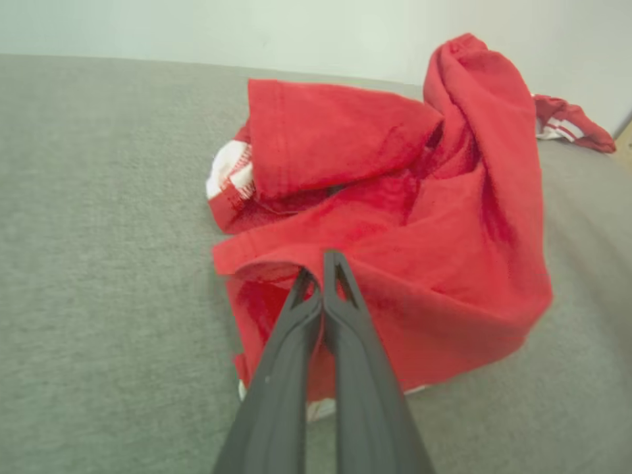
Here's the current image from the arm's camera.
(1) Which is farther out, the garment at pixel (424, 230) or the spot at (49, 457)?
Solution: the garment at pixel (424, 230)
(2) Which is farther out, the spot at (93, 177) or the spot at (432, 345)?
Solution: the spot at (93, 177)
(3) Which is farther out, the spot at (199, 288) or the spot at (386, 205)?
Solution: the spot at (386, 205)
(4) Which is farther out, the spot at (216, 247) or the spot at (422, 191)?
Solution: the spot at (422, 191)
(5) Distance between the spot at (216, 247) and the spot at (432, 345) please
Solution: 112 millimeters
